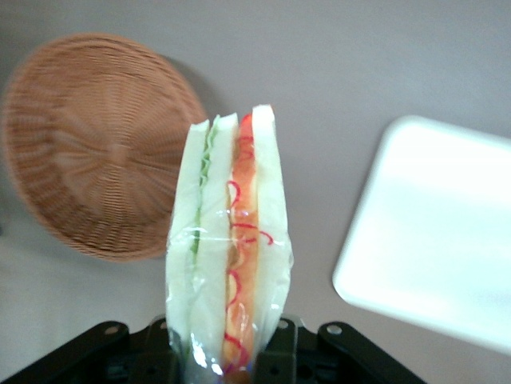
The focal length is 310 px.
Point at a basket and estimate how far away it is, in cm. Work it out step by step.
Location: (100, 112)
Endpoints: (63, 240), (126, 39)
Apparent span = √((126 − 63)² + (240 − 39)²) = 211 px
Physical span ≈ 28.6 cm
Distance from the camera = focal length × physical span ÷ apparent span = 310 × 28.6 ÷ 211 = 42.0 cm
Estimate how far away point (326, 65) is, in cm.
38.3
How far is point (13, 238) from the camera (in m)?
0.525
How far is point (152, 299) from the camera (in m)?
0.517
